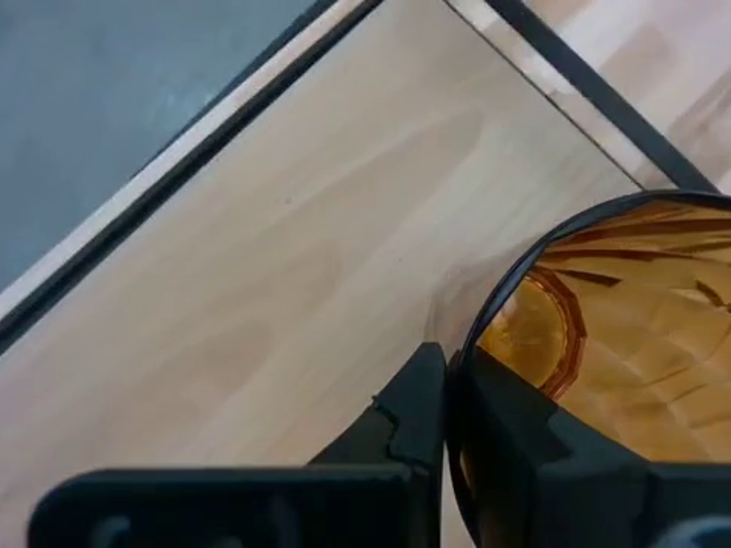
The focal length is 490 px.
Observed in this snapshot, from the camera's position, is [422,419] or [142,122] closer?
[422,419]

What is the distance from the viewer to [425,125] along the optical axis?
0.814 ft

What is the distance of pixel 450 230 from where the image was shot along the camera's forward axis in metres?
0.240

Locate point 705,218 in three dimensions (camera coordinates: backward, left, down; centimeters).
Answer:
(-12.3, -9.0, -1.5)

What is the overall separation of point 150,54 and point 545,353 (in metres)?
1.386

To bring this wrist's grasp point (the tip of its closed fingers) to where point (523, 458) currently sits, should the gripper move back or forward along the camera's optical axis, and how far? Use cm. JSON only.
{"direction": "back", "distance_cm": 4.9}

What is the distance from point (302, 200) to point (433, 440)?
7.49 inches

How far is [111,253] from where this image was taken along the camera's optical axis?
0.237m

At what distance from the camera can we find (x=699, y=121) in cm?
38.3

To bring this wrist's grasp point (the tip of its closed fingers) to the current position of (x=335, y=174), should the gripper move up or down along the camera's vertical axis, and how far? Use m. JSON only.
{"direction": "up", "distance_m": 0.069}

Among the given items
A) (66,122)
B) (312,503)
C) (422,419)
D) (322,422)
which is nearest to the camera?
(312,503)

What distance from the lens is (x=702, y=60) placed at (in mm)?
390

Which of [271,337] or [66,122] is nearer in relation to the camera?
[271,337]

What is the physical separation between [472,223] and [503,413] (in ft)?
0.585

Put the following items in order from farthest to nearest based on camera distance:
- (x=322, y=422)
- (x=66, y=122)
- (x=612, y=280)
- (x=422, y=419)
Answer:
(x=66, y=122), (x=322, y=422), (x=612, y=280), (x=422, y=419)

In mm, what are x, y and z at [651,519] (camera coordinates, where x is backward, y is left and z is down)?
(-35, -21, 18)

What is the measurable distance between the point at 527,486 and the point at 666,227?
102 millimetres

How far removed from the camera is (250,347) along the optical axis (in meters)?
0.230

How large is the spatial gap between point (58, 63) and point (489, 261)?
4.631 ft

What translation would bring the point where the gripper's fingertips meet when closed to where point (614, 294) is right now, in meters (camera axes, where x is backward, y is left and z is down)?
(-0.044, -0.061, -0.014)

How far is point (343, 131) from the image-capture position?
0.247 metres

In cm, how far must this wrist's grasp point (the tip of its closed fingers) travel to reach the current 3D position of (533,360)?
7.0

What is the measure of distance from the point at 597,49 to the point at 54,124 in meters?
1.275

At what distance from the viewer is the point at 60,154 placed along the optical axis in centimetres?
123.1

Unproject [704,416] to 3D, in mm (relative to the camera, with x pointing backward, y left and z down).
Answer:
(-135, -99, 42)

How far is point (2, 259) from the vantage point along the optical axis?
1.199 meters

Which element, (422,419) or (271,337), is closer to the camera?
(422,419)
